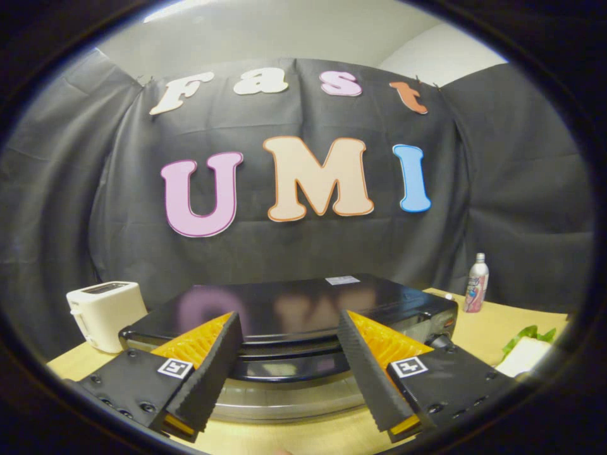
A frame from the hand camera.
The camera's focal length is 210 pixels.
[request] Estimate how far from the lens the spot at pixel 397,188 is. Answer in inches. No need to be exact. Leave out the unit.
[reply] 28
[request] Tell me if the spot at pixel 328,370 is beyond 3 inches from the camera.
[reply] yes
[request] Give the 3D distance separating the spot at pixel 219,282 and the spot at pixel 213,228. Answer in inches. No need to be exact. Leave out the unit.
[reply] 8
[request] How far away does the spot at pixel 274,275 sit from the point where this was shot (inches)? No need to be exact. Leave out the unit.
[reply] 24
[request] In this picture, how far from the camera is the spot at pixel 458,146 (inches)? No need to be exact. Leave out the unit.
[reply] 31
